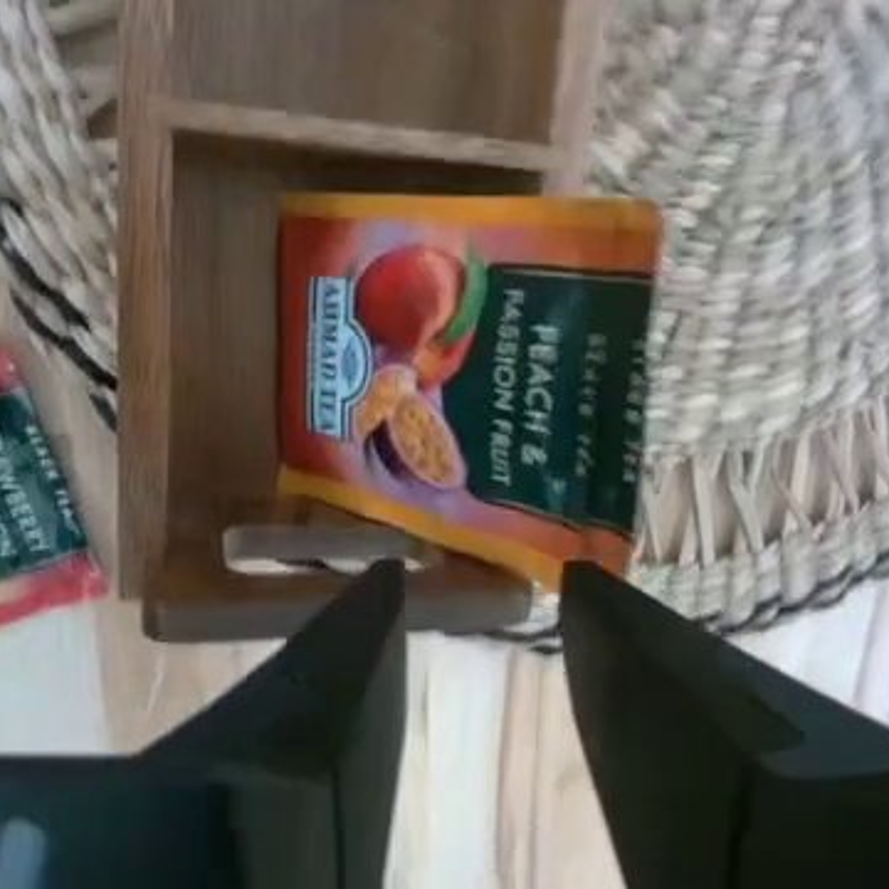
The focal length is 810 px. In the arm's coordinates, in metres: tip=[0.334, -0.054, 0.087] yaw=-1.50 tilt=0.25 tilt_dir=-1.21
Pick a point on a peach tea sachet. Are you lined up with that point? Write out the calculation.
Peach tea sachet: at (467, 386)
Where the gripper would land: (407, 483)
Offset right in the image ≈ 0.008 m
Offset up in the image ≈ 0.020 m
Image right, in the arm's axes = (cos(yaw), sin(yaw)) = (cos(-1.50), sin(-1.50)) = (0.071, -0.997)
Image up, in the arm's axes = (-sin(yaw), cos(yaw)) = (0.997, 0.071)
Move = offset right × image right + offset up × image up = 0.008 × (0.071, -0.997) + 0.020 × (0.997, 0.071) = (0.021, -0.007) m
Target = tip + move = (0.334, -0.054) + (0.021, -0.007) = (0.355, -0.061) m
Length of the move = √(0.021² + (-0.007)²) = 0.022 m
Lined up (within 0.02 m)? 0.022 ≥ 0.02, so no
